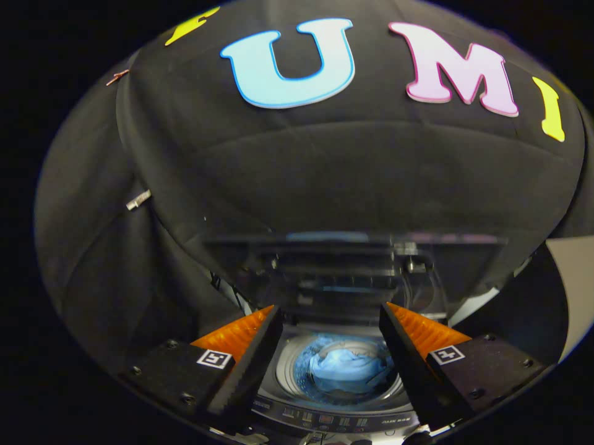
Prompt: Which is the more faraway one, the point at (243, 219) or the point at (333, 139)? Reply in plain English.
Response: Between the point at (243, 219) and the point at (333, 139), the object deeper in the scene is the point at (243, 219).

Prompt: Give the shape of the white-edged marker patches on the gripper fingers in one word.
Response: Square

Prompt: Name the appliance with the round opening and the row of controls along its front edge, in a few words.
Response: A top-loading washing machine.

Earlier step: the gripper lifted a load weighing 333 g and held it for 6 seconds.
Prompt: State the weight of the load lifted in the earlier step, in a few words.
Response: 333 g

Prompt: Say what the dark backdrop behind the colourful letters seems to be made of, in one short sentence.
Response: It seems to be made of black fabric.

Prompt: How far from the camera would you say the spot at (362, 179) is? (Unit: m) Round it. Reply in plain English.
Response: From the lens, the spot at (362, 179) is about 0.48 m away.

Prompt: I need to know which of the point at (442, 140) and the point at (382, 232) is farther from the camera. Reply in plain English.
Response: Between the point at (442, 140) and the point at (382, 232), the more distant from the lens is the point at (382, 232).

